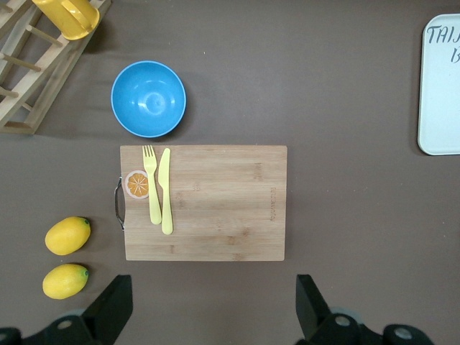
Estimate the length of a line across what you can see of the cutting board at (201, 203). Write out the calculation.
Real size ≈ 32.3 cm
Edge pixels: (125, 203), (284, 203)
Size in pixels = 284 - 125 = 159 px
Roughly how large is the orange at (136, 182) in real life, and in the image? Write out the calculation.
Real size ≈ 5.6 cm
Edge pixels: (136, 170), (136, 198)
Size in pixels = 198 - 170 = 28 px
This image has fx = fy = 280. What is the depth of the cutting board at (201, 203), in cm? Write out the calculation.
Distance = focal length · real size / size in pixels = 280 · 32.3 / 159 = 56.9 cm
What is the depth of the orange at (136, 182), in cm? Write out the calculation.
Distance = focal length · real size / size in pixels = 280 · 5.6 / 28 = 56.0 cm
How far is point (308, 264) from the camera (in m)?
0.592
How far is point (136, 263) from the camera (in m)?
0.591
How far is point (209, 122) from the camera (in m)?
0.557
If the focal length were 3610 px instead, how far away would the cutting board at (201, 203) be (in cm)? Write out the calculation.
Distance = focal length · real size / size in pixels = 3610 · 32.3 / 159 = 733.4 cm
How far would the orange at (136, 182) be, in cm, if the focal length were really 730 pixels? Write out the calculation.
Distance = focal length · real size / size in pixels = 730 · 5.6 / 28 = 146.0 cm
